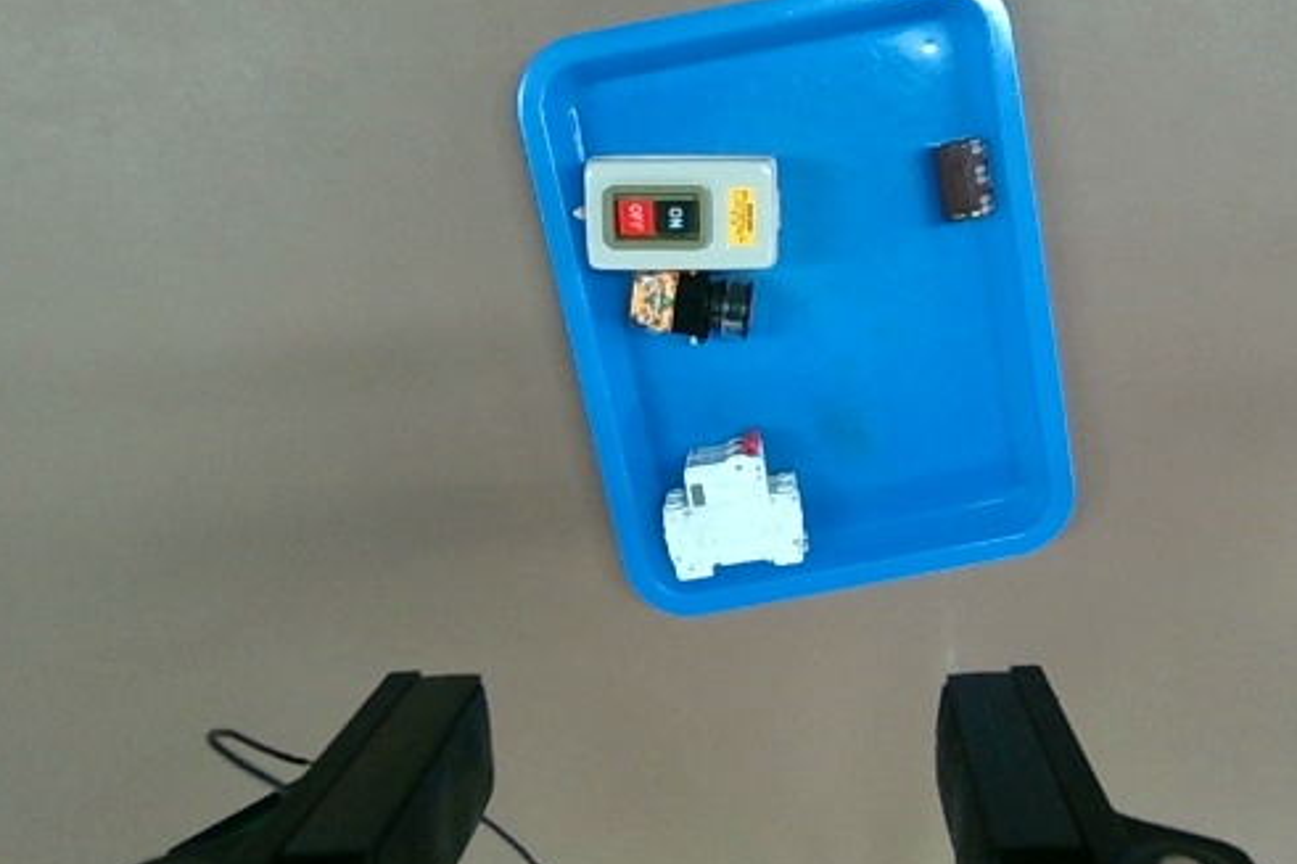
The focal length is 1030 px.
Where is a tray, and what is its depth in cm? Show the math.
Pixel: (896, 365)
Edges: (751, 3), (862, 582)
Size in the image = √((862 − 751)² + (582 − 3)²) = 590 px
True size ≈ 33.2 cm
Depth = focal length × true size ÷ size in the image = 1030 × 33.2 ÷ 590 = 58.0 cm
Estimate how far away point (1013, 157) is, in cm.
55.4
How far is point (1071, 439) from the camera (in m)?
0.616
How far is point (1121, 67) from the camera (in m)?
0.574
